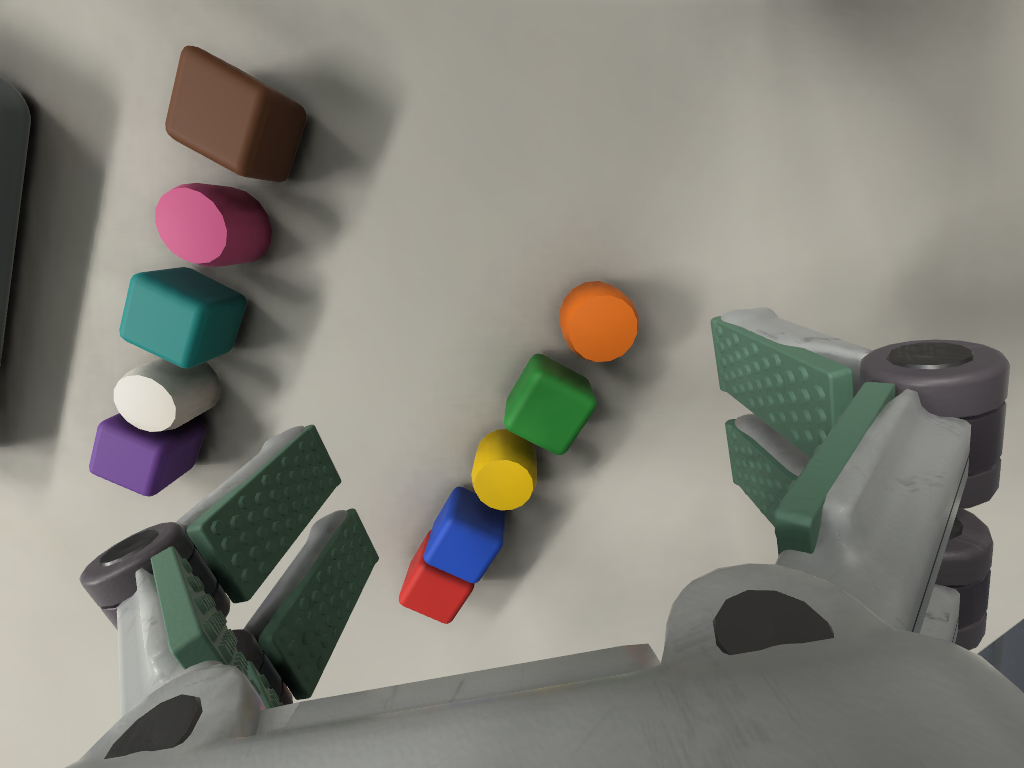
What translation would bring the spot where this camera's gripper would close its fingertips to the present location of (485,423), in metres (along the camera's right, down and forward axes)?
(-0.017, -0.001, 0.082)

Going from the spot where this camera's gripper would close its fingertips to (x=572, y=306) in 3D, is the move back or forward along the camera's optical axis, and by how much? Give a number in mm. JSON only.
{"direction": "forward", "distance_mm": 39}

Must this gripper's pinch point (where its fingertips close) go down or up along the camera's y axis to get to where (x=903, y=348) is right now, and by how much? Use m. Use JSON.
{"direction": "up", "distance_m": 0.025}

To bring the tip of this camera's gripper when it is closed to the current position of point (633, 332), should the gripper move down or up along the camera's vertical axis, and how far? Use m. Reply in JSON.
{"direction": "up", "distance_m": 0.039}

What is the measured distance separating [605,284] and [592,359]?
0.032m

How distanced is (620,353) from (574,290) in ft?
0.110

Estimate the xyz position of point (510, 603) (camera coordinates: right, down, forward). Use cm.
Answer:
(-0.1, 12.5, 24.9)

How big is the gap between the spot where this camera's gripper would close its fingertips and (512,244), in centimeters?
9.4

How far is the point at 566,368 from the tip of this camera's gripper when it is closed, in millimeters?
73

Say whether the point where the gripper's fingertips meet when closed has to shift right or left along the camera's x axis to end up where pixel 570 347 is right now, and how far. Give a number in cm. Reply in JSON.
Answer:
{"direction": "right", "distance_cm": 1.9}

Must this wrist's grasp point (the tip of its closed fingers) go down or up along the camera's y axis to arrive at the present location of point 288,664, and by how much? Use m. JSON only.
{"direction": "down", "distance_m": 0.042}

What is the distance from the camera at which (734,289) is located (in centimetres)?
18.4

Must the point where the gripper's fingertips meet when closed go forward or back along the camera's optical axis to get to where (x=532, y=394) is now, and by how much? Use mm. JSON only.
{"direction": "forward", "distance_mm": 44}

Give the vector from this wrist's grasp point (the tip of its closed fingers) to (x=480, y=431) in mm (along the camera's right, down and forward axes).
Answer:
(-19, 3, 84)

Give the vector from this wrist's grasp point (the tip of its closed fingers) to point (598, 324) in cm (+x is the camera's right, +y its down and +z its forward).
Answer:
(2.9, -4.2, 3.6)

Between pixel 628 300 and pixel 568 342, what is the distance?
28 millimetres

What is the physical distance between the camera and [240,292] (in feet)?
0.629

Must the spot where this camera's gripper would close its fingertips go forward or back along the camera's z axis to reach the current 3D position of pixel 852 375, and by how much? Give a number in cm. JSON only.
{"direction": "back", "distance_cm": 5.8}

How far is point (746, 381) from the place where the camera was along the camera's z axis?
0.100 meters

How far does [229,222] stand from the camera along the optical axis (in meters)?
0.159
